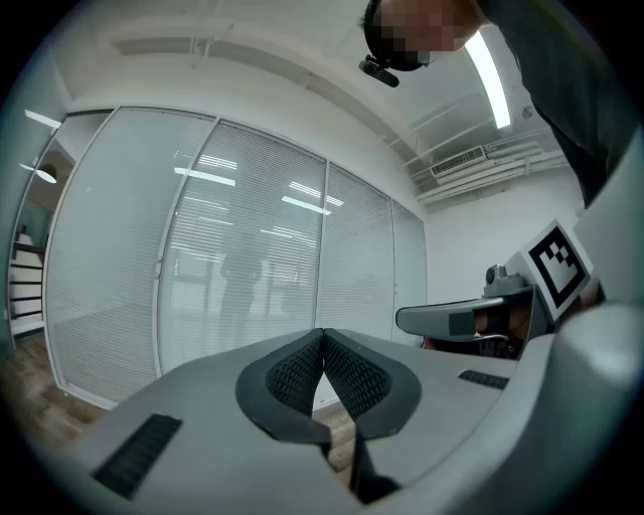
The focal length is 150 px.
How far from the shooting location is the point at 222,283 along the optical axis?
808 millimetres

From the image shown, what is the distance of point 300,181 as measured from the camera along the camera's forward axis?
1168 mm

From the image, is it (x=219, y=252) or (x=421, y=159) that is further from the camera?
(x=421, y=159)

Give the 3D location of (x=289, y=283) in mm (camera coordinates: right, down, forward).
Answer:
(-233, 179, 1040)

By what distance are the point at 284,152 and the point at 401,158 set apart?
221.5 cm

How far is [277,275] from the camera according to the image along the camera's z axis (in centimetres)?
100.0

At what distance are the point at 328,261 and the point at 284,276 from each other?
1.250ft

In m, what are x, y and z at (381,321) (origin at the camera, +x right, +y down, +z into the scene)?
(0.633, 0.684, 1.494)

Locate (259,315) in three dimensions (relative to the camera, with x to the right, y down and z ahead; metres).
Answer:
(-0.409, 0.373, 0.903)

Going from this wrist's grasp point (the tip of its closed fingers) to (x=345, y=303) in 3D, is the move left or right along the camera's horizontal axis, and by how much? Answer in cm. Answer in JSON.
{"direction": "right", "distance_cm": 18.9}

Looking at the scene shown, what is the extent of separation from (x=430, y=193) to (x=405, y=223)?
3.034 ft

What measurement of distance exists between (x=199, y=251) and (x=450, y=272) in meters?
3.07

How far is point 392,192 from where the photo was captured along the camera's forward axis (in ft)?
6.20

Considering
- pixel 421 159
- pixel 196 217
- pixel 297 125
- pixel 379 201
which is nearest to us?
pixel 196 217

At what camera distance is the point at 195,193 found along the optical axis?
0.75 metres

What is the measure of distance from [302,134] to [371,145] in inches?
45.05

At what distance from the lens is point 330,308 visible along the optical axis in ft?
3.87

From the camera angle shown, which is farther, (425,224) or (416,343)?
(425,224)

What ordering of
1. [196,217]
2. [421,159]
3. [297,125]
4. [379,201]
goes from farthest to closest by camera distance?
[421,159], [379,201], [297,125], [196,217]

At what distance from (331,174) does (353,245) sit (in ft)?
2.35

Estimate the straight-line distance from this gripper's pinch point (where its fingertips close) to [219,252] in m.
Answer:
0.95

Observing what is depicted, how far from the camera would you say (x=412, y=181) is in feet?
7.70

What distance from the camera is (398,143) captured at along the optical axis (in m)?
1.93

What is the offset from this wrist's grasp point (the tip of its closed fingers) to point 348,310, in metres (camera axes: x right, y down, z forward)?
(0.219, 0.408, 1.164)

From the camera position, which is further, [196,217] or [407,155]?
[407,155]

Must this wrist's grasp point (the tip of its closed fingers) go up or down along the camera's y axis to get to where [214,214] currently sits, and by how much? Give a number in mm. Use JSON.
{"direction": "up", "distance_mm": 321}

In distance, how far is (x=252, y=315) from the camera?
879 mm
